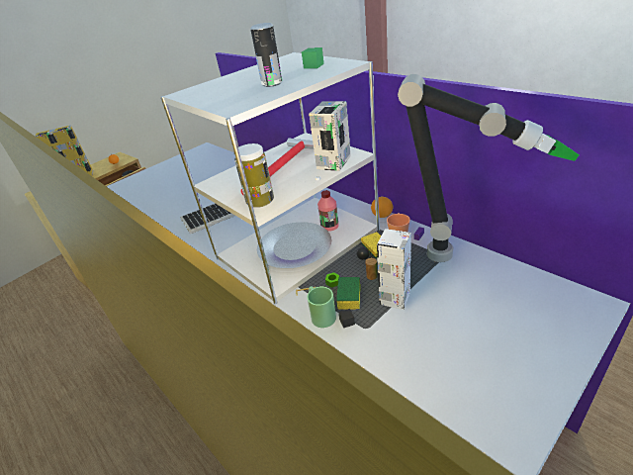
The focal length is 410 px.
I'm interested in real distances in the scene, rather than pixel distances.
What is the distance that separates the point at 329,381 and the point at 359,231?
99.7cm

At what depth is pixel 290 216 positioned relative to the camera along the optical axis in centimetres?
150.8

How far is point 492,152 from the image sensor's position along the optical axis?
129.9cm

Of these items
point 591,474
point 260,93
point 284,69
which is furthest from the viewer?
point 591,474

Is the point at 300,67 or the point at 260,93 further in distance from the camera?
the point at 300,67

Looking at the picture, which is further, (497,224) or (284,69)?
(497,224)

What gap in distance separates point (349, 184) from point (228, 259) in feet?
2.46

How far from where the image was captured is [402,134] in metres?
1.51

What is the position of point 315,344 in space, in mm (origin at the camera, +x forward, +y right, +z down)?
(412, -1, 107)

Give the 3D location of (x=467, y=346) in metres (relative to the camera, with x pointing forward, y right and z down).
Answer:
(0.981, 0.358, 0.260)

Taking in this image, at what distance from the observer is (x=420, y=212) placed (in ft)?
5.38

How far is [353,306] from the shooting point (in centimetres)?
111.5

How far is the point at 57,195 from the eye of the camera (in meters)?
1.18

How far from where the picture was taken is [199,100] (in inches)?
39.19

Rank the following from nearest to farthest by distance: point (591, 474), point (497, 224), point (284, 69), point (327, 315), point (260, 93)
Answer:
point (260, 93) → point (327, 315) → point (284, 69) → point (497, 224) → point (591, 474)

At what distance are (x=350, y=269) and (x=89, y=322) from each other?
1.98m

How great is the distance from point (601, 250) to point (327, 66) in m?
0.95

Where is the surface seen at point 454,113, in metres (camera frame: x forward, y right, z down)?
(0.973, 0.325, -0.292)

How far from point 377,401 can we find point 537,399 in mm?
674

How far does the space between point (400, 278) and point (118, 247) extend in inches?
25.98

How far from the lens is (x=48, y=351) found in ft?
7.70

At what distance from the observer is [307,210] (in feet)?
5.01

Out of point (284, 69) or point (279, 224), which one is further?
point (279, 224)
